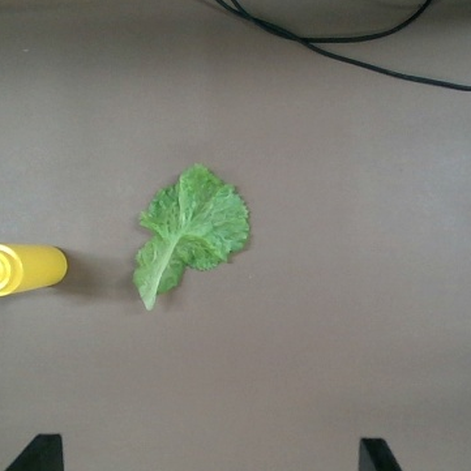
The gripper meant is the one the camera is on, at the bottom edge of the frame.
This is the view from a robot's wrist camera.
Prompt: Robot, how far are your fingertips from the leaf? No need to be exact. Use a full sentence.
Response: Measured at the fingertips, my distance to the leaf is 0.44 metres.

